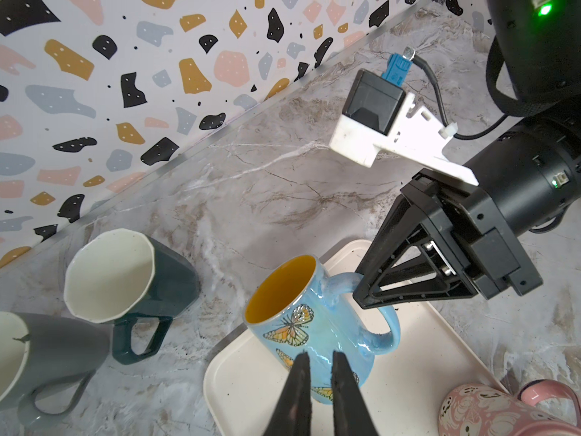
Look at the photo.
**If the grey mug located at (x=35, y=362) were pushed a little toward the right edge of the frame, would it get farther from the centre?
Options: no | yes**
no

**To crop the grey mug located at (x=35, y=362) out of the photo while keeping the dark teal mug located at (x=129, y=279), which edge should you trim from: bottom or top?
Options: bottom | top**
bottom

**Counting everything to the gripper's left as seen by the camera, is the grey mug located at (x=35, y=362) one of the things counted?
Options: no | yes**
yes

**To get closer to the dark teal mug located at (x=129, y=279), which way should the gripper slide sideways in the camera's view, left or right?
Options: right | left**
left

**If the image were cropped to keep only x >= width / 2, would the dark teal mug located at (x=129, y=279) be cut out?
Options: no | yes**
yes

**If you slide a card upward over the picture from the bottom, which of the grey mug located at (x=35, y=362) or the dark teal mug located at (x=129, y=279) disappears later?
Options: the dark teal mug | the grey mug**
the dark teal mug

